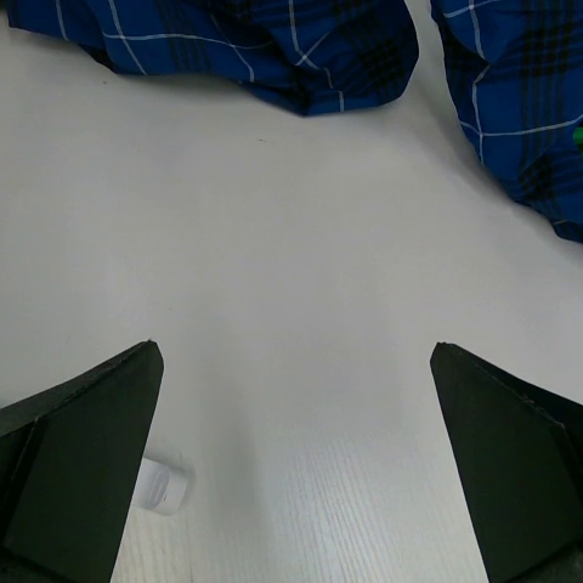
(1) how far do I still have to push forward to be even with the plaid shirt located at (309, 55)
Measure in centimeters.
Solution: 37.7 centimeters
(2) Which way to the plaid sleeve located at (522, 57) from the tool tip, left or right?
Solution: Right
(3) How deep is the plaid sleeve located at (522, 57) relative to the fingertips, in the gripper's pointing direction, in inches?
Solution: 11.9 inches
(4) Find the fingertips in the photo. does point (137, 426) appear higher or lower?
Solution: Lower
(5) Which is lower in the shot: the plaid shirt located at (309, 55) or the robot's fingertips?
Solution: The robot's fingertips
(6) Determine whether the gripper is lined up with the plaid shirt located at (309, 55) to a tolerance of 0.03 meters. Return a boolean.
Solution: False
